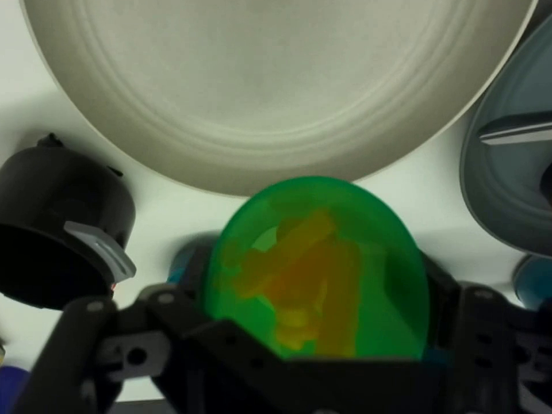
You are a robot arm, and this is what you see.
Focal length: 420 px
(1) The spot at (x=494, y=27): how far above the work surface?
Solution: Its height is 1.2 inches.
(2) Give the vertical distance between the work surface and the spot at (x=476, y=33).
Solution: Its height is 1.0 inches.
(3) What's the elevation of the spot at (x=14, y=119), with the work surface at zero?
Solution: Its height is 0.0 inches.
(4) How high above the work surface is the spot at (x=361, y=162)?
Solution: Its height is 1.4 inches.
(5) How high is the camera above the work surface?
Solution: It's 10.4 inches up.
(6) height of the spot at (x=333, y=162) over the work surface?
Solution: Its height is 0.9 inches.
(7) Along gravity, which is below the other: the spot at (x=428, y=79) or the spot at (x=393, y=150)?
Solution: It's the spot at (x=428, y=79).
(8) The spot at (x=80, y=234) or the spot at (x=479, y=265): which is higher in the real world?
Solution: It's the spot at (x=80, y=234).
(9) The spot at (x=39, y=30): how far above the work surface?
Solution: Its height is 1.2 inches.
